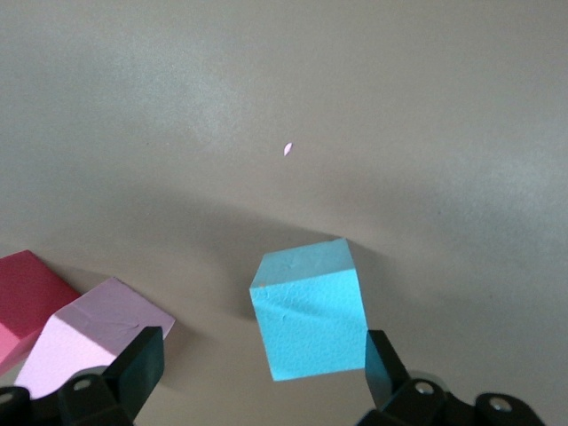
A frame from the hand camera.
Relative to the camera, pixel (158, 130) sits at a depth of 23.8 cm.
From the viewpoint of this photo, pixel (216, 362) is 27.0 cm away.
The camera sees pixel (436, 82) at a depth of 21.6 cm.
The photo places pixel (421, 248) at a depth of 23.7 cm.
Seen from the camera, pixel (237, 175) lies at a depth of 23.9 cm.
